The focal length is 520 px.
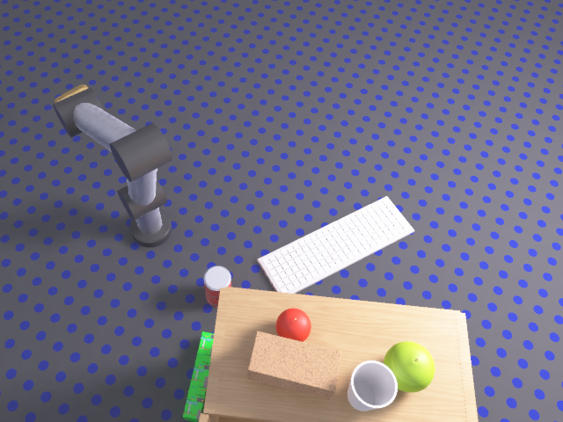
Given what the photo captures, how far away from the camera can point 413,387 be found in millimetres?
823

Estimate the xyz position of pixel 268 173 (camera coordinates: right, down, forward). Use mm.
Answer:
(-39, -112, 1558)

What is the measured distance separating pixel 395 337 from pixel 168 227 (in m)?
0.72

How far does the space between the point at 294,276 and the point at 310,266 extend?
0.178 ft

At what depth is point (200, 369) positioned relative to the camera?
1202 millimetres

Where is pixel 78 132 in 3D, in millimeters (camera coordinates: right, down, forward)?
(-473, -184, 1179)

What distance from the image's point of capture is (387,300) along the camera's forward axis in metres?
1.38

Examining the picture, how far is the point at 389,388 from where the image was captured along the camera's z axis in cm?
80.8

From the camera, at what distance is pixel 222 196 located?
1.50 metres

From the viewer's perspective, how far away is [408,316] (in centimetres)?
93.9

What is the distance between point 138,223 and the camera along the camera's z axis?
1.34 metres

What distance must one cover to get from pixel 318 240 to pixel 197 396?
1.718ft

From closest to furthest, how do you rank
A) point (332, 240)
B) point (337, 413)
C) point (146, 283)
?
point (337, 413) → point (146, 283) → point (332, 240)

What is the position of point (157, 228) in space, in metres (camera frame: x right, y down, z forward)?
(-0.335, 0.046, 1.373)

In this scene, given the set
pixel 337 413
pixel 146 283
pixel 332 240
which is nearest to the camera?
pixel 337 413

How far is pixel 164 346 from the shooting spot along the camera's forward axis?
1.27 meters

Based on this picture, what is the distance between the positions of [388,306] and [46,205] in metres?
1.01

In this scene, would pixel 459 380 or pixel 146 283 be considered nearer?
pixel 459 380

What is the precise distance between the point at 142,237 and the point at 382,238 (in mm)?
656

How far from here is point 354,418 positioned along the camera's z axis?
841 mm

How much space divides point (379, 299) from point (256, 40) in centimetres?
102.8

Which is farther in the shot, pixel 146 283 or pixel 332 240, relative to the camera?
pixel 332 240
